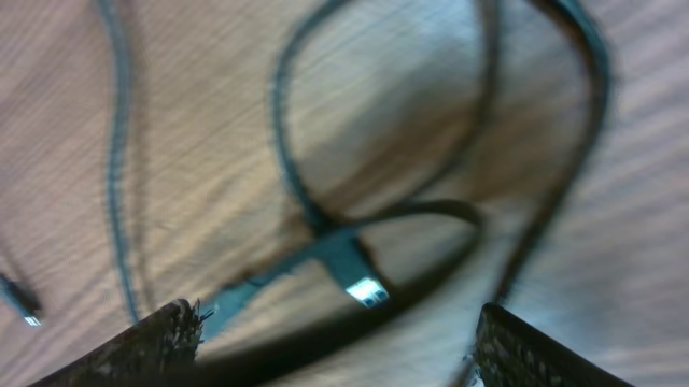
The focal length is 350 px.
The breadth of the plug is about 17 millimeters.
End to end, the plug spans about 34 millimeters.
